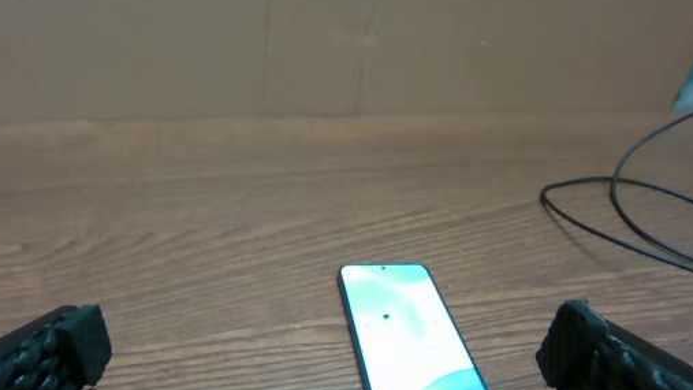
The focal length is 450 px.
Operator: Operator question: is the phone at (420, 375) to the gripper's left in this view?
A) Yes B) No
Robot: B
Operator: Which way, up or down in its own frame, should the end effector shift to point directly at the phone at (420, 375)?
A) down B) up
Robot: A
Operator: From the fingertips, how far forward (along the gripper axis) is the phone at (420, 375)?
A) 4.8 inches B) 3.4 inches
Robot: A
